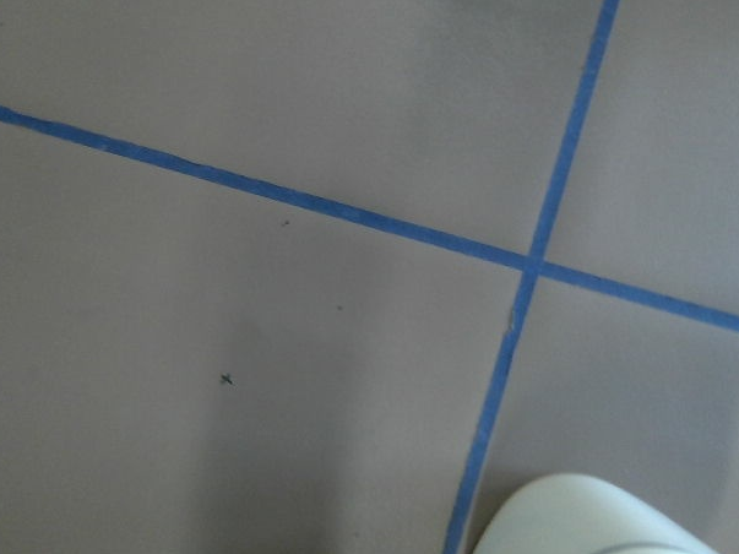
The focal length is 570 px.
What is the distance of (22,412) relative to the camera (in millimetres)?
369

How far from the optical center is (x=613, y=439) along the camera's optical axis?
1.167 ft

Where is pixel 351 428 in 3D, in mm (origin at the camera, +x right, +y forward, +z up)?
(-12, 361, -96)

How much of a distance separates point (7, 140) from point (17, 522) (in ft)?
0.816

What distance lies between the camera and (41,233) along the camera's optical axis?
37.1 centimetres

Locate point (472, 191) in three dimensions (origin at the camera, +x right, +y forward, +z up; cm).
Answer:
(6.6, 36.2, 5.5)

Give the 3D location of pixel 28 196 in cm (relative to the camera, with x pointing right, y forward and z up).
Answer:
(-22.3, 37.2, 5.3)

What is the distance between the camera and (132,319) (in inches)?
14.47

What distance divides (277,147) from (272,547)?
25.5cm

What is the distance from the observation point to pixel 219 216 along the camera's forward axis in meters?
0.367

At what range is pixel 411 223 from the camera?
0.363m

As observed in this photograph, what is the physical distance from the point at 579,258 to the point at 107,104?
322mm

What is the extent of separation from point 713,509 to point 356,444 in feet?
0.749

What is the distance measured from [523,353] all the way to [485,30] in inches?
8.27

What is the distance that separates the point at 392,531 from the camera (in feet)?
1.178

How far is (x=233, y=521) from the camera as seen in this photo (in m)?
0.363

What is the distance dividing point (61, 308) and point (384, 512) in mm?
245

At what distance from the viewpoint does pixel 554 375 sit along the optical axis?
35.8 centimetres
